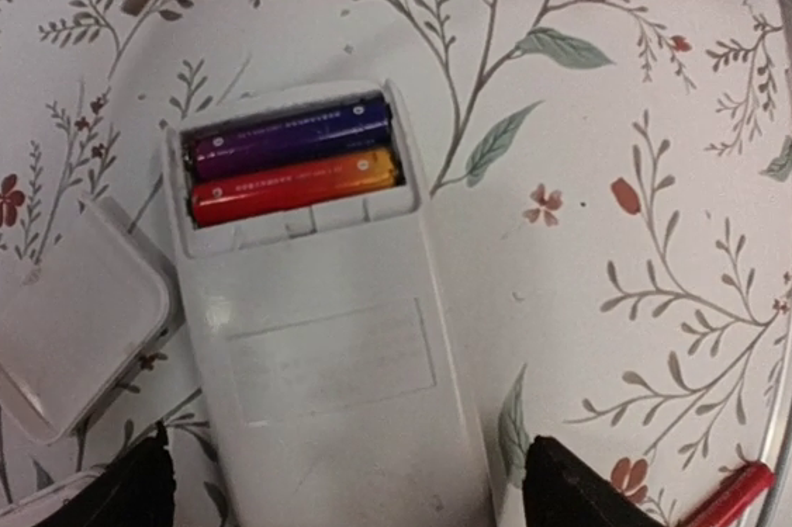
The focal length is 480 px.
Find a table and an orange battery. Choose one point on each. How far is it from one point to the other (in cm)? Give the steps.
Table: at (633, 62), depth ≈ 11.9 cm
Orange battery: at (297, 184), depth ≈ 9.7 cm
Gap across the image ≈ 10.3 cm
Depth gap = 11.9 - 9.7 = 2.2 cm
Distance = sqrt(gap across the image^2 + depth gap^2) = sqrt(10.3^2 + 2.2^2) = 10.5 cm
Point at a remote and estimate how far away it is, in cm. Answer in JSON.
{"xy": [325, 373], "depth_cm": 8.8}
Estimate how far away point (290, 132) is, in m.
0.098
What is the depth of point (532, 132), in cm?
11.5
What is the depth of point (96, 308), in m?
0.103
